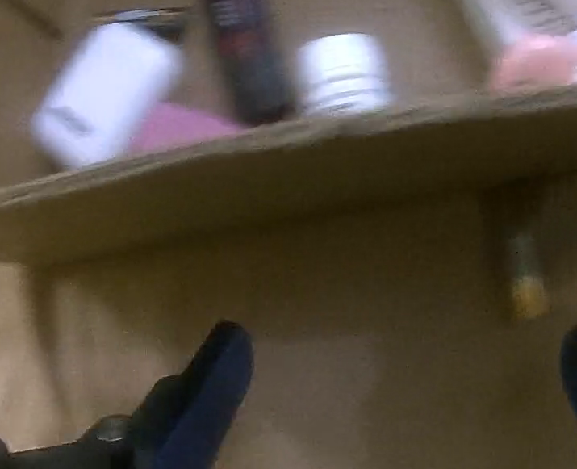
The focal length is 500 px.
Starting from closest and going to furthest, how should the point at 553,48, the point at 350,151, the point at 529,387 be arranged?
1. the point at 350,151
2. the point at 553,48
3. the point at 529,387

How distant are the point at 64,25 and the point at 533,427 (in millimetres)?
231

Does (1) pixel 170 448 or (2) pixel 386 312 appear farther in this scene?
(2) pixel 386 312

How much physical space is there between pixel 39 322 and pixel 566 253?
0.184 metres

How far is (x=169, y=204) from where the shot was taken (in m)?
0.089

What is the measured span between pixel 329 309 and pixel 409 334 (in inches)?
0.97

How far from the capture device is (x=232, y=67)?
159mm

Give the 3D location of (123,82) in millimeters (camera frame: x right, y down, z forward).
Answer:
(-56, -47, 151)

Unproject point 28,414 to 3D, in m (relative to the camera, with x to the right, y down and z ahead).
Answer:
(-0.105, 0.070, 0.168)

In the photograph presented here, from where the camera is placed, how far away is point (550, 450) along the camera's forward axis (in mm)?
124

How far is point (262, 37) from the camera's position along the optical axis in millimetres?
156

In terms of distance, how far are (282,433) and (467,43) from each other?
0.139m

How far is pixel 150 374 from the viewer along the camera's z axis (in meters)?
0.157

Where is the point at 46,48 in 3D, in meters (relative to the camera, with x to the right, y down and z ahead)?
(-0.103, -0.070, 0.176)

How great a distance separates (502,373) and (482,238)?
41mm

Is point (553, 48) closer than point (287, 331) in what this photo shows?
Yes

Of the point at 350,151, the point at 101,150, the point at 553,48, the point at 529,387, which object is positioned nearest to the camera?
the point at 350,151

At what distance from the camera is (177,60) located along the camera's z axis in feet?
0.540

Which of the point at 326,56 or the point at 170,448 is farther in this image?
the point at 326,56

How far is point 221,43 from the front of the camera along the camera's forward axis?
0.162m

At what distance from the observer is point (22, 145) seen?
6.36 inches

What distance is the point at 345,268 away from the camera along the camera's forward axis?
0.482 feet

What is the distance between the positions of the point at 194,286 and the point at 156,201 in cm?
7.8
